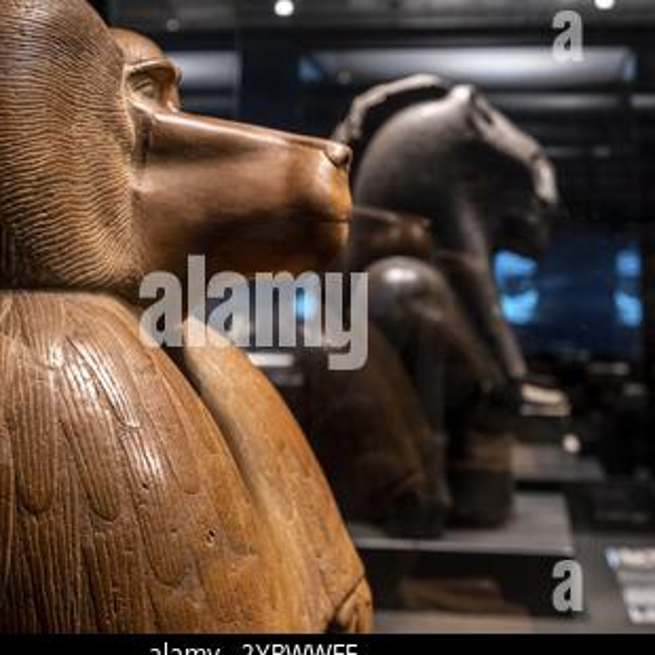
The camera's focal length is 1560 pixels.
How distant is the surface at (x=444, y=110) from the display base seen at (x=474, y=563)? 0.59 m.
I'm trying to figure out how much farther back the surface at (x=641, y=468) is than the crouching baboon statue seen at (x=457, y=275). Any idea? 0.32 m.
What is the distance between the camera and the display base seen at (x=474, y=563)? 2.01 m.
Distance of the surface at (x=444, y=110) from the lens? 2.06 m.
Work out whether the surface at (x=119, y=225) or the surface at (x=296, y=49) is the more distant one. The surface at (x=296, y=49).
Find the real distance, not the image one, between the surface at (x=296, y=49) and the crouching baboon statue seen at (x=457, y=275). 0.38 m.
